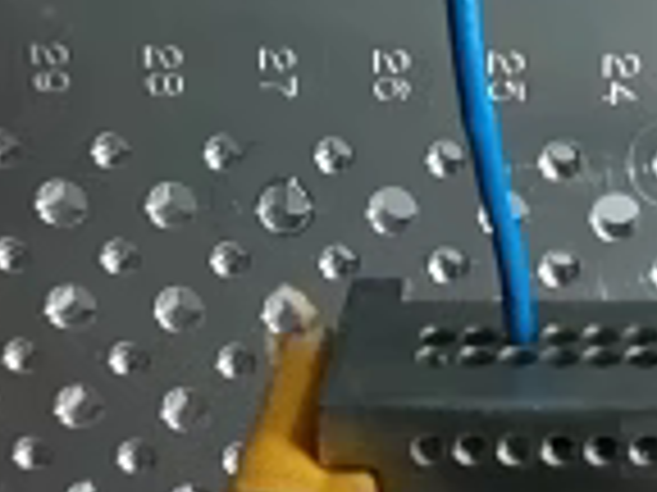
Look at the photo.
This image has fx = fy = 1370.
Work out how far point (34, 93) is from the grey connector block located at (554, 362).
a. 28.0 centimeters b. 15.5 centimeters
b.
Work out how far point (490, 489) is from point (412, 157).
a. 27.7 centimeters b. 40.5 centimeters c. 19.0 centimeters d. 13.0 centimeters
d.
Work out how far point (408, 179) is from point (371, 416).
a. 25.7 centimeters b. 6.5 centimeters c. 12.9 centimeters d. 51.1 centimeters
c.
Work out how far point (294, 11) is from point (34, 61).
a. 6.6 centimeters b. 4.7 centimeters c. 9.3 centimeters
b.
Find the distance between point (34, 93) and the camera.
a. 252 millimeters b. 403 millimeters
a.
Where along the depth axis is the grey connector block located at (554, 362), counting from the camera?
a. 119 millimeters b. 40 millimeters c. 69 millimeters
a.
